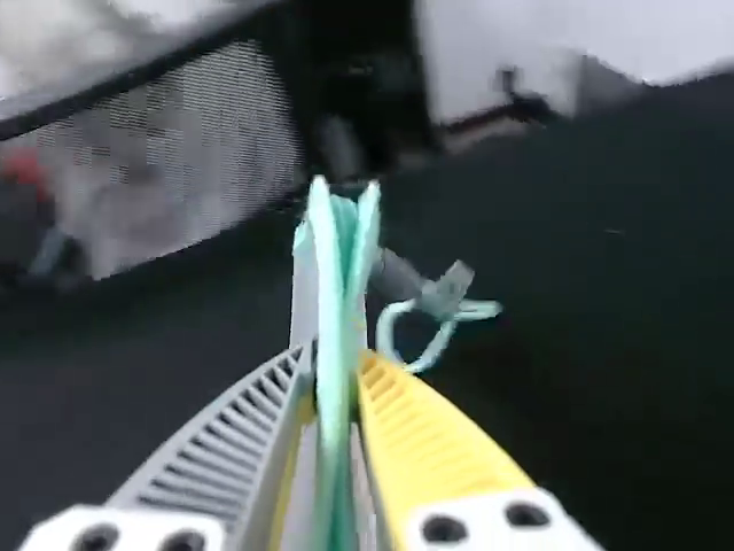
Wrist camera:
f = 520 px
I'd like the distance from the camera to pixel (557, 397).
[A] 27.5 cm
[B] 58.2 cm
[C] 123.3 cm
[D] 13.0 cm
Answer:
[A]
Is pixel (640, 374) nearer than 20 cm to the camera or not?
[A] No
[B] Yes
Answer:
[A]
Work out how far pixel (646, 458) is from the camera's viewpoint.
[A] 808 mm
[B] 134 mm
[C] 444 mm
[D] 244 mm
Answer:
[D]
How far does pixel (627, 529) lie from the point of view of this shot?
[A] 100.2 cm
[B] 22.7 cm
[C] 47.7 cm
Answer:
[B]
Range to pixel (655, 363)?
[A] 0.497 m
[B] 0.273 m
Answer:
[B]
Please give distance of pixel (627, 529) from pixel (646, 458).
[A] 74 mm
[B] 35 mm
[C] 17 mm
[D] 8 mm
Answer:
[B]
